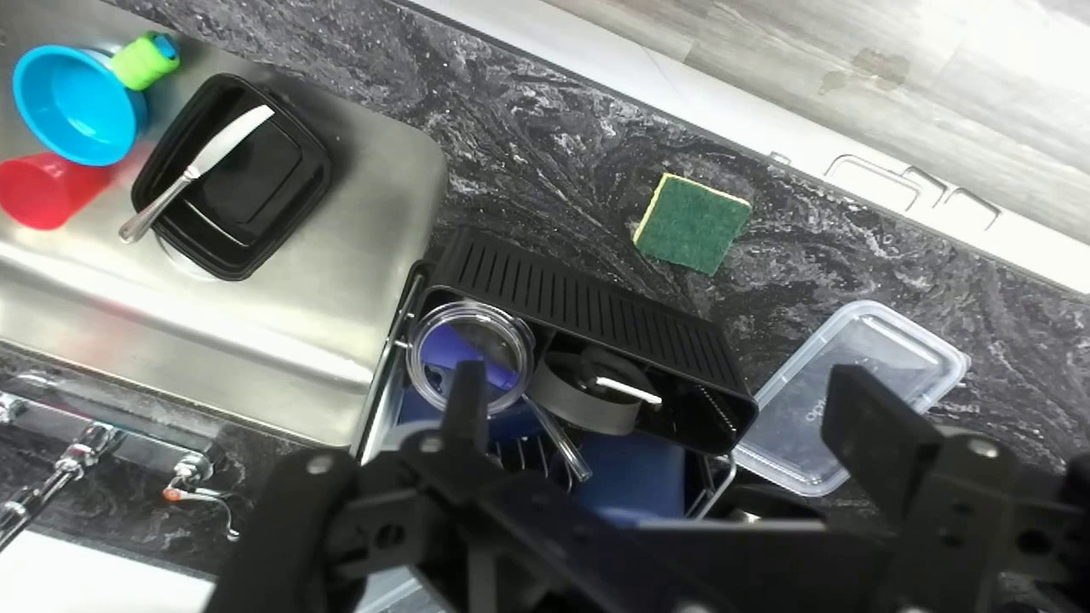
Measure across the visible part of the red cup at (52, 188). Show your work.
Physical size ≈ 8.1 cm
Edge pixels: (44, 230), (59, 157)
Apparent size = sqrt((59 - 44)^2 + (230 - 157)^2) = 75 px
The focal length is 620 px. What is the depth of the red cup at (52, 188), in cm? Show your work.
Depth = focal length * physical size / apparent size = 620 * 8.1 / 75 = 67.0 cm
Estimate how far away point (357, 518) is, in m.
0.11
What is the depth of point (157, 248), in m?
0.75
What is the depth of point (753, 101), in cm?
52.7
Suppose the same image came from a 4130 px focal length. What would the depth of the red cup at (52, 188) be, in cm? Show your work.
Depth = focal length * physical size / apparent size = 4130 * 8.1 / 75 = 446.0 cm
